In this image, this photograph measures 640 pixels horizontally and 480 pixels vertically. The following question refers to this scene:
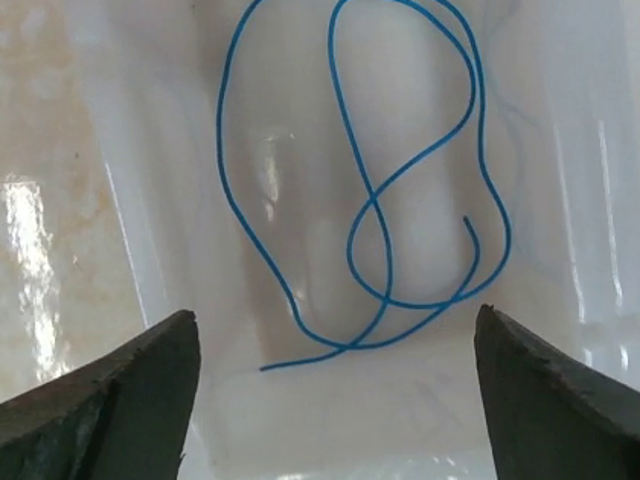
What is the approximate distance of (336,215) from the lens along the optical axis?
226 millimetres

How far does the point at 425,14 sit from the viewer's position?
21.1cm

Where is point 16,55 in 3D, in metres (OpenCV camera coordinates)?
(-0.112, -0.068, 0.226)

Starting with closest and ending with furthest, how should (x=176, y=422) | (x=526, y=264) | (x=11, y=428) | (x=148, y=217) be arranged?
(x=11, y=428)
(x=176, y=422)
(x=148, y=217)
(x=526, y=264)

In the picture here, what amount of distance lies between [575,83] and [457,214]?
88mm

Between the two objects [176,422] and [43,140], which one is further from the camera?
[43,140]

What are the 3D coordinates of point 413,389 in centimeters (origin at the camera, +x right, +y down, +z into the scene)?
(3.1, 4.9, 19.6)

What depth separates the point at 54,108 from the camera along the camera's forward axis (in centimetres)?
22.8

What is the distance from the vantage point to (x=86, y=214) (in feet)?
0.770

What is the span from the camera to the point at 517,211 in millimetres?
180

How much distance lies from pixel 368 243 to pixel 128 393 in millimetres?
138

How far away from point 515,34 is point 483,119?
0.064 metres

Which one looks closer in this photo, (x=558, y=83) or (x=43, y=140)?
(x=558, y=83)

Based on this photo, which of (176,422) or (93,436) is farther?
(176,422)

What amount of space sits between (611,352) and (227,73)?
157 millimetres

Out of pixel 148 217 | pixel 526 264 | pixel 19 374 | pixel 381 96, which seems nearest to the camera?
pixel 148 217

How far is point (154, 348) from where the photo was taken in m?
0.115

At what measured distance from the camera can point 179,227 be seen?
166 mm

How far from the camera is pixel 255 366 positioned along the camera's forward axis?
236mm

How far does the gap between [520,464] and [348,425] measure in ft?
0.247

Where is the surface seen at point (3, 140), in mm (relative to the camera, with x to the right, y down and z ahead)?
(-120, -38, 232)

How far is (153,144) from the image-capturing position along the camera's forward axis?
157 mm

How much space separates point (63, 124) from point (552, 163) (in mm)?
178
